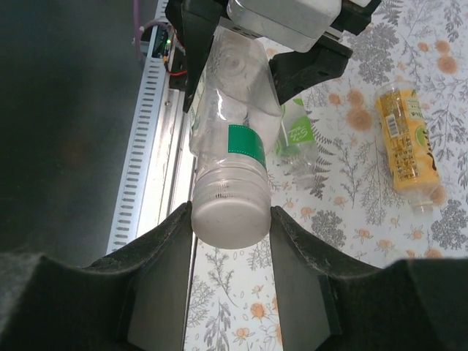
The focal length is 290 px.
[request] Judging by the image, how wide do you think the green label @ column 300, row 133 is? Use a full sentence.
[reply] A grasp on the green label @ column 300, row 133 requires a jaw opening of about 3.5 cm.
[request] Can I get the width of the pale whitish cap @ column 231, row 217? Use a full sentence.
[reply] Edge to edge, the pale whitish cap @ column 231, row 217 spans 3.8 cm.
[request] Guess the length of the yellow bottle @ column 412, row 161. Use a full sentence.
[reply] In real life, the yellow bottle @ column 412, row 161 is about 20.8 cm long.
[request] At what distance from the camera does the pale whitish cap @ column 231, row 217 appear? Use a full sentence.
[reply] The pale whitish cap @ column 231, row 217 is at a depth of 13.6 cm.
